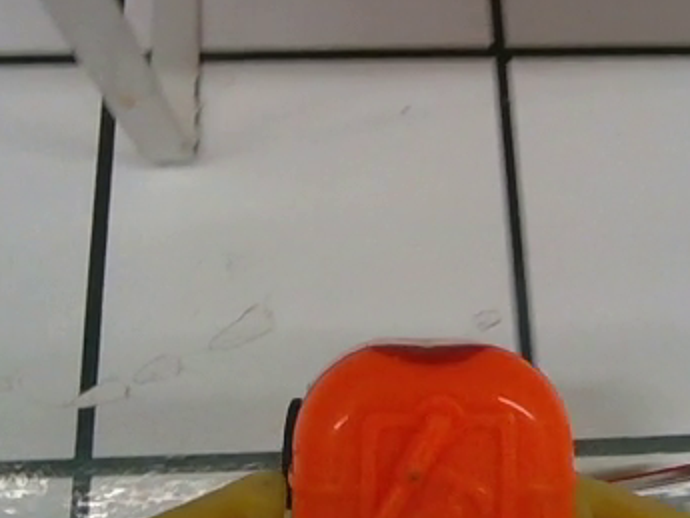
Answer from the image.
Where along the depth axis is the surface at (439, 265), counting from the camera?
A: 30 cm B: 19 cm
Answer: B
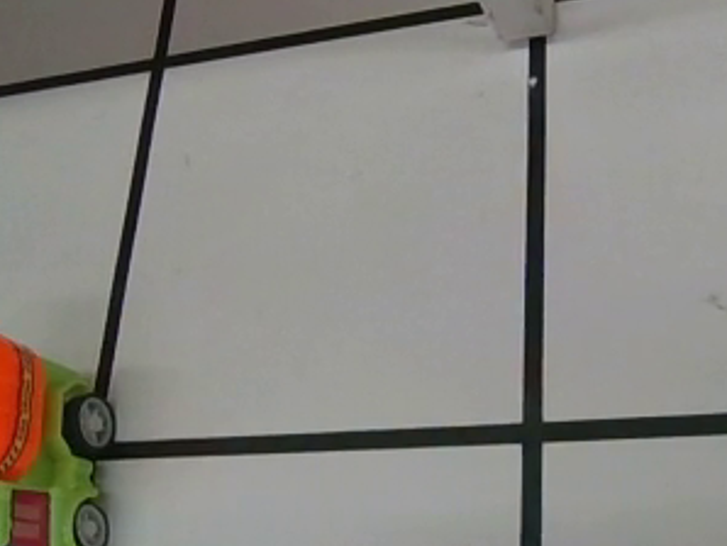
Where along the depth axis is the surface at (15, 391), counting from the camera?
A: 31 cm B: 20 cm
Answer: B
